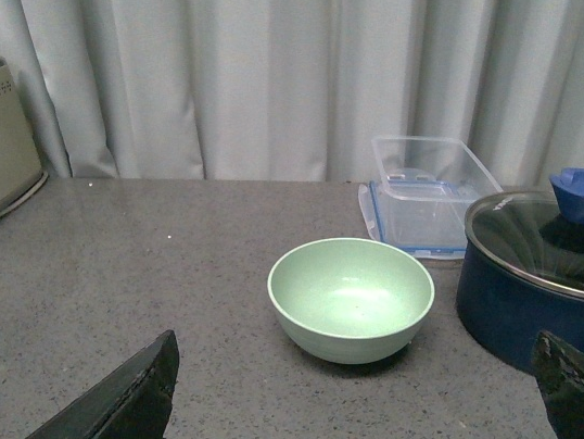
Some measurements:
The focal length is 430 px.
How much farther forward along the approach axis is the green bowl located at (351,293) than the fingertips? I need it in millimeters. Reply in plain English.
Along the gripper's pointing direction, the green bowl located at (351,293) lies ahead of the fingertips by 265 mm.
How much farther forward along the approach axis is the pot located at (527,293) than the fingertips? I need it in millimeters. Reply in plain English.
Along the gripper's pointing direction, the pot located at (527,293) lies ahead of the fingertips by 183 mm.
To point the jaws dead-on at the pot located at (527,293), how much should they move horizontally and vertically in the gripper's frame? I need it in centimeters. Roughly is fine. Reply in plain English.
To line the gripper up with the pot located at (527,293) in its own frame, it should move 15 cm right and 12 cm down.
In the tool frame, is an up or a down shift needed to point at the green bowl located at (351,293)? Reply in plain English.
In the gripper's own frame, pointing straight at the green bowl located at (351,293) requires the gripper to move down.
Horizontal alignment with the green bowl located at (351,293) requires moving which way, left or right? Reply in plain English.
Compared with the jaws, the green bowl located at (351,293) is off to the right.
